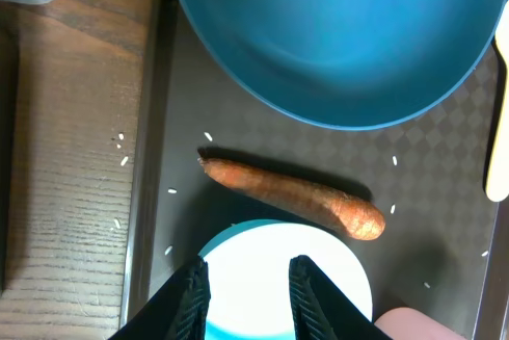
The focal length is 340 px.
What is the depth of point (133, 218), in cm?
21.0
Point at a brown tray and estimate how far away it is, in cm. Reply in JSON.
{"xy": [449, 226], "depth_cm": 26.5}
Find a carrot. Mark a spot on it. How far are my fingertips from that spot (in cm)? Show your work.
Where the fingertips would meet: at (242, 273), depth ≈ 9.5 cm
Carrot: at (318, 203), depth ≈ 21.8 cm
Forward = object depth - fingertip depth = 21.8 - 9.5 = 12.3 cm
Right of the fingertips ≈ 4.8 cm
Down from the fingertips ≈ -0.2 cm
Total distance = √(forward² + right² + down²) = √(12.3² + 4.8² + (-0.2)²) = 13.2 cm
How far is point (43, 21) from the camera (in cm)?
18.9
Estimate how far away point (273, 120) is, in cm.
22.3
